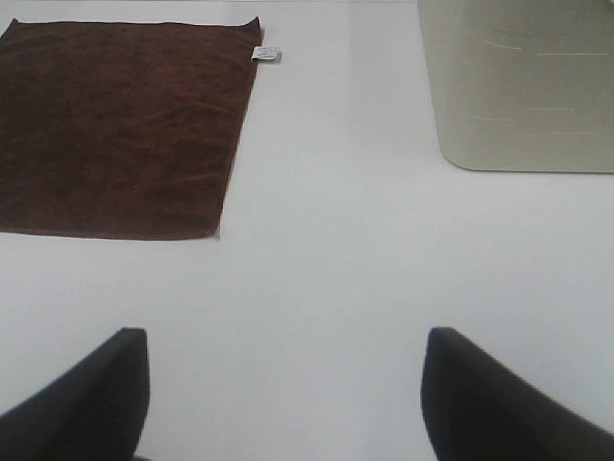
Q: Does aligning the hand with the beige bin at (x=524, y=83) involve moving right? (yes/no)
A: Yes
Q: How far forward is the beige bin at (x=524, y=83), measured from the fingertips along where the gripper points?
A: Around 29.1 cm forward.
